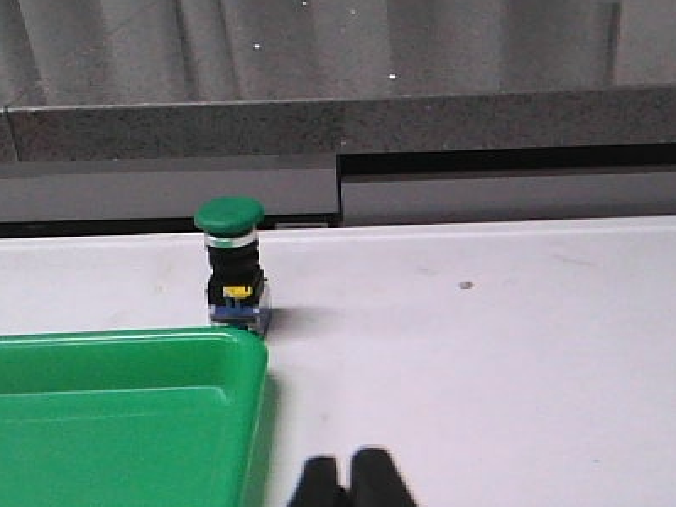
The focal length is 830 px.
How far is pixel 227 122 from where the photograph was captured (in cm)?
57.3

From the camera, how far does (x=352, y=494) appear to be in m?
0.099

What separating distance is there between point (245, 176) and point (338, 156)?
69 mm

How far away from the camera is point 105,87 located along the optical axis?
621 mm

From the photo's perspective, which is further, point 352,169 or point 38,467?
point 352,169

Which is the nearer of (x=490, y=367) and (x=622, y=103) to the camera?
(x=490, y=367)

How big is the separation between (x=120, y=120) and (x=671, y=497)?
416 millimetres

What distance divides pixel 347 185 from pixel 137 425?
0.259 metres

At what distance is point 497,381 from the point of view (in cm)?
43.1

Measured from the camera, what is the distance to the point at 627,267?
0.531 m

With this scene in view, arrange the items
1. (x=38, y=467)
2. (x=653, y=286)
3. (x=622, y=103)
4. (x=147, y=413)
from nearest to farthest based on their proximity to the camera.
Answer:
(x=38, y=467)
(x=147, y=413)
(x=653, y=286)
(x=622, y=103)

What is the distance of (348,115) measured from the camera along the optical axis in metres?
0.565

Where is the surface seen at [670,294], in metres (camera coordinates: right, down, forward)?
(0.199, 0.025, 0.499)

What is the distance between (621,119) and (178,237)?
0.320 meters

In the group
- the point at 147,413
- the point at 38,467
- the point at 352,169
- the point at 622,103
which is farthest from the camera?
the point at 352,169

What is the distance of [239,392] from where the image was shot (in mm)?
404

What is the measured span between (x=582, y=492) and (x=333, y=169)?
315 millimetres

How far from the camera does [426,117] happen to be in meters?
0.562

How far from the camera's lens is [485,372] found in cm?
43.9

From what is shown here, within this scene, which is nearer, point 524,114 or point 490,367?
point 490,367

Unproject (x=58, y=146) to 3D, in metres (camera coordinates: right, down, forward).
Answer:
(-0.195, -0.074, 0.587)

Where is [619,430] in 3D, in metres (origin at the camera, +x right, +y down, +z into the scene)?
(0.133, 0.083, 0.391)

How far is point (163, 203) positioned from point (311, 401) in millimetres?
255
